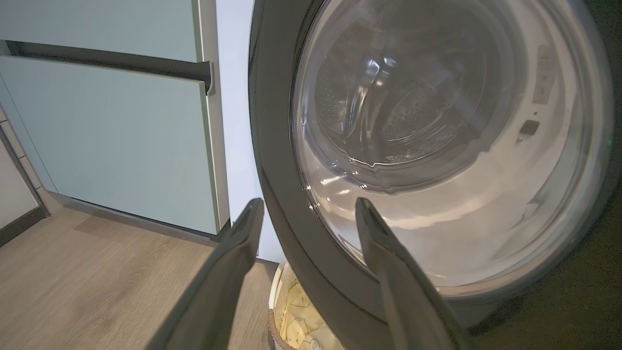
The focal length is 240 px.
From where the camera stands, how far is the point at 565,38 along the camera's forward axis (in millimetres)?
278

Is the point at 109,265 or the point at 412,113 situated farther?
the point at 109,265

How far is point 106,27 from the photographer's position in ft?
1.23

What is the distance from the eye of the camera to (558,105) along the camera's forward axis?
1.047 ft

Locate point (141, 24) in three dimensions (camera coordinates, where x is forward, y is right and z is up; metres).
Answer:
(0.362, -0.264, 0.231)

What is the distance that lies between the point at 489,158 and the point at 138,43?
60.5 centimetres

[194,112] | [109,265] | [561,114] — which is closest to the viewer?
[561,114]

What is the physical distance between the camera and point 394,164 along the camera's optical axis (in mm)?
433

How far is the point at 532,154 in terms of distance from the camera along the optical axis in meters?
0.36

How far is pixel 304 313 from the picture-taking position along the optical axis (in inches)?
19.19

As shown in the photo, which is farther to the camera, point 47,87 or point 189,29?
point 47,87

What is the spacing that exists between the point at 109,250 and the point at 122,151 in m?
0.33

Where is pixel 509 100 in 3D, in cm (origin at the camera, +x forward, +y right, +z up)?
(33.3, 28.7, 10.1)

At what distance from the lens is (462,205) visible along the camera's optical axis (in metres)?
0.43

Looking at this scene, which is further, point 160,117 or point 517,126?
point 160,117

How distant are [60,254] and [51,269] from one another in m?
0.05

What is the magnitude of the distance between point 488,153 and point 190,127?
52.3cm

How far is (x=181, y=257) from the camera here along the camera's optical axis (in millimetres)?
655

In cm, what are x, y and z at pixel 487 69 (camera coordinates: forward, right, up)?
(32.1, 24.6, 14.0)

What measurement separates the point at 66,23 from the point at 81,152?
29.5 cm

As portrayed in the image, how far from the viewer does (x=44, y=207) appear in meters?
0.71

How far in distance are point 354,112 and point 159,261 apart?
2.095ft

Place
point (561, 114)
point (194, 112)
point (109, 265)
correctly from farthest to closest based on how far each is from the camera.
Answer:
point (109, 265) > point (194, 112) > point (561, 114)
